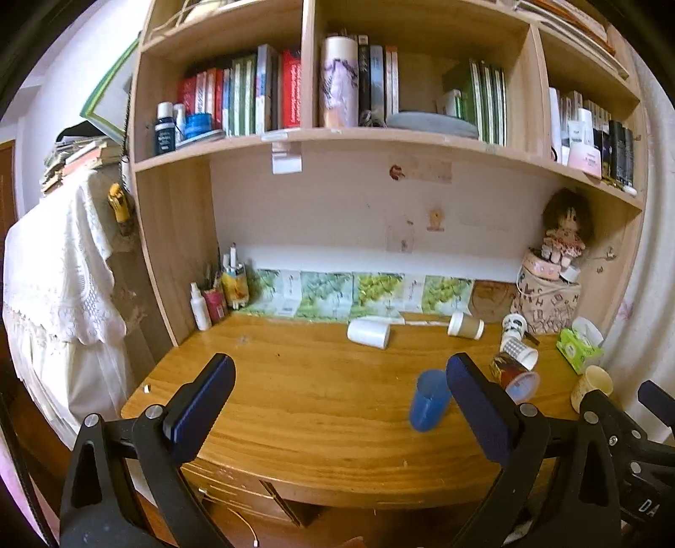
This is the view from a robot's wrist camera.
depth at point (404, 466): 31.8 cm.
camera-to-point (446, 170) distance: 57.8 cm.
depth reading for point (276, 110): 43.4 cm.
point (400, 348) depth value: 58.1 cm.
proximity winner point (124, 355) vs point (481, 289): Point (124, 355).
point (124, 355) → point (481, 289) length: 99.9 cm.
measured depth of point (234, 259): 68.9 cm.
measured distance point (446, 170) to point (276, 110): 43.2 cm.
